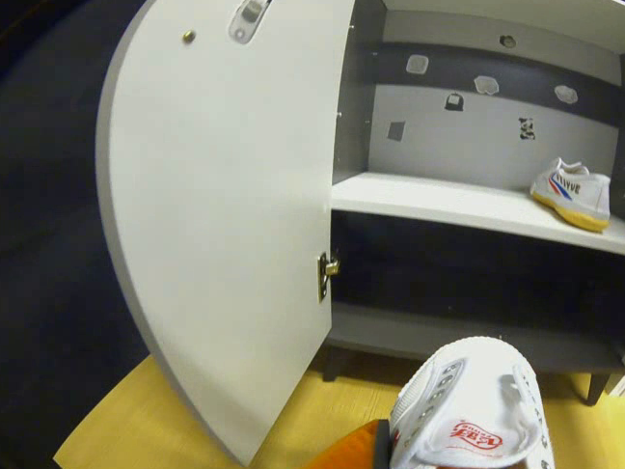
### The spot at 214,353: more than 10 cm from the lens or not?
yep

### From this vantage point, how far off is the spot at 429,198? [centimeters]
about 36.7 cm

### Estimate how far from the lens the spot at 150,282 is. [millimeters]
about 144 mm

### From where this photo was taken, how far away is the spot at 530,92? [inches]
about 16.2 in

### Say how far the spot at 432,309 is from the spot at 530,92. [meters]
about 0.495 m

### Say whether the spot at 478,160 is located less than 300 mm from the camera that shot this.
nope

